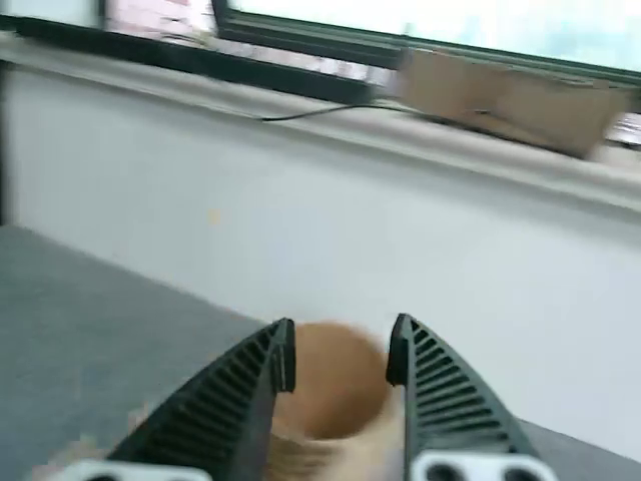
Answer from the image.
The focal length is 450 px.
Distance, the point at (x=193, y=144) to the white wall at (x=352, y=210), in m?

roughly 0.209 meters

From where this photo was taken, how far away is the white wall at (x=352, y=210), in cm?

roughly 49.2 centimeters

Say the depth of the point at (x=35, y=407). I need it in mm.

roughly 405 millimeters

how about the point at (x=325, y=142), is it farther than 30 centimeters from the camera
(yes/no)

yes

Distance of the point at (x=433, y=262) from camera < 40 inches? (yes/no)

yes

